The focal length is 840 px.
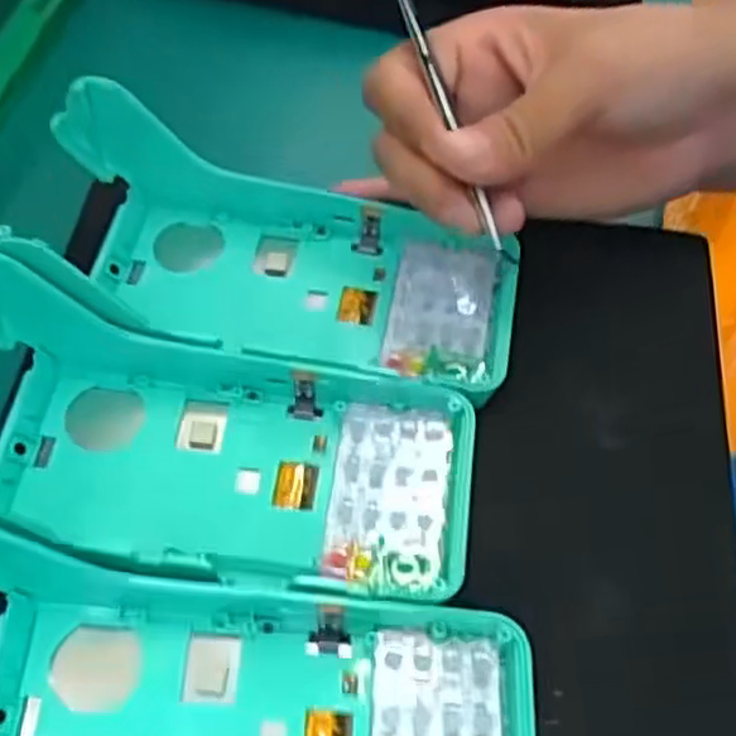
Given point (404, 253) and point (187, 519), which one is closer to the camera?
point (187, 519)

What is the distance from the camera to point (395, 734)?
0.737ft

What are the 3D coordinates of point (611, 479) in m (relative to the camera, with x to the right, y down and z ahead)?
(0.080, 0.037, 0.280)

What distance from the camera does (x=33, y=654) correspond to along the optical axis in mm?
234

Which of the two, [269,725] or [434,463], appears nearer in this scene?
[269,725]

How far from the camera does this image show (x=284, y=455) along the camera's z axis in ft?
0.903

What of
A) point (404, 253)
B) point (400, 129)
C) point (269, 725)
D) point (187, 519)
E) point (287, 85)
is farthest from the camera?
point (287, 85)

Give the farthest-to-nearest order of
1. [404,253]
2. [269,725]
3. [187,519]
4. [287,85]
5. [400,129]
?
[287,85] > [404,253] > [400,129] > [187,519] > [269,725]

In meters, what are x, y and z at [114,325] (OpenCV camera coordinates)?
(-0.084, -0.014, 0.274)

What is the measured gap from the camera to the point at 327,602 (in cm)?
23.0

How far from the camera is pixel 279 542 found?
25.4 cm

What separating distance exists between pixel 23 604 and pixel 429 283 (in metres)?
0.177

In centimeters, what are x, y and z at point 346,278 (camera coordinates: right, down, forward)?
(-0.9, -3.3, 31.9)

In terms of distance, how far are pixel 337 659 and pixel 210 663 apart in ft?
0.121

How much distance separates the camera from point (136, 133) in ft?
1.029

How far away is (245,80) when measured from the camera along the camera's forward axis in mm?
467

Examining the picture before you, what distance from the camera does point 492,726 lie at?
0.225m

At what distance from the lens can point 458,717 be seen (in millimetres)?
227

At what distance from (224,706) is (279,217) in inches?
7.27

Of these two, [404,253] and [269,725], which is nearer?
[269,725]

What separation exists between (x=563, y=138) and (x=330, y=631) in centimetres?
17.0

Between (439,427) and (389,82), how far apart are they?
0.377ft

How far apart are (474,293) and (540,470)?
0.070 metres
